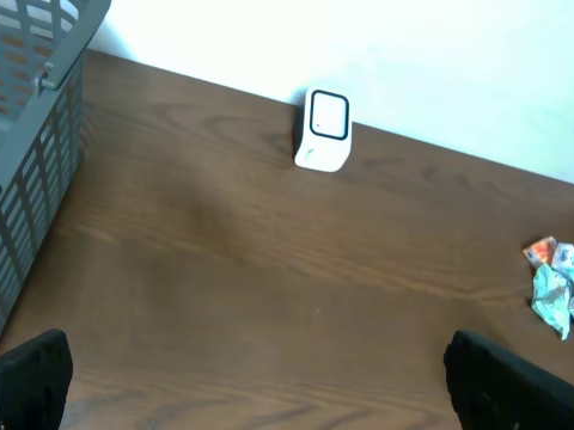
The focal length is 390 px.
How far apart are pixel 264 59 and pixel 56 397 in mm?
664

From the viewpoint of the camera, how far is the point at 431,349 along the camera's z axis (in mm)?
606

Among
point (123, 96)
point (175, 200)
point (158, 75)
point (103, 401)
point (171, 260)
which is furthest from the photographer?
point (158, 75)

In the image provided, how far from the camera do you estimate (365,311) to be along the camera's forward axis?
59.7 cm

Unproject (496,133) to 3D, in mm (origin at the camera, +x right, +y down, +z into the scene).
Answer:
(425, -167, 824)

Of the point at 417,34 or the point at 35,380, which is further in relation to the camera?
the point at 417,34

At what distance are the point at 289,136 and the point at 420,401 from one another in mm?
471

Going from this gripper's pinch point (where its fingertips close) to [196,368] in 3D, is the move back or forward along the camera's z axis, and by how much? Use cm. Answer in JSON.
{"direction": "forward", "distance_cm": 37.7}

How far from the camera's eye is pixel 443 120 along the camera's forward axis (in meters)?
0.791

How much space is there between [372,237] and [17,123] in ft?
1.779

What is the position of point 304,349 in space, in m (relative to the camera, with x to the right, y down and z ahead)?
(0.023, 0.184, 0.534)

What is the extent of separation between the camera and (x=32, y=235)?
14.95 inches

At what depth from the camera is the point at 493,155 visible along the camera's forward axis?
2.890ft

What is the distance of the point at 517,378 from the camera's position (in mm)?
72

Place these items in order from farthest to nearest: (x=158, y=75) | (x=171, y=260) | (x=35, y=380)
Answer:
(x=158, y=75) > (x=171, y=260) > (x=35, y=380)

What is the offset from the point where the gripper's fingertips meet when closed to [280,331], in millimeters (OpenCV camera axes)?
(-1, 126, 439)

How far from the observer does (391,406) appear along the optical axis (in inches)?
21.27

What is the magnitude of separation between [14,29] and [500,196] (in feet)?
2.881

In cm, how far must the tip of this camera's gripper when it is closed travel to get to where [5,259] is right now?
32.0

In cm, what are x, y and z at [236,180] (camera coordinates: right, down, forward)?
(-8.3, -5.5, 62.5)

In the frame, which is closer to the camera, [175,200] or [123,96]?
[175,200]

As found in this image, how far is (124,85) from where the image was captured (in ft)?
2.092

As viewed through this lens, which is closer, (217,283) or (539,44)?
(217,283)

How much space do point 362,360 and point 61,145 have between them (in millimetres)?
472

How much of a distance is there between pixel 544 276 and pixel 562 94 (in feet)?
1.084

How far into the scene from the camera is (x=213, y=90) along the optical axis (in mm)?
702

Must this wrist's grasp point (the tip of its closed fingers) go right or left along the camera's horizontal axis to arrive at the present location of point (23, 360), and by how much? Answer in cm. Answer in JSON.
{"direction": "left", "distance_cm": 4.7}
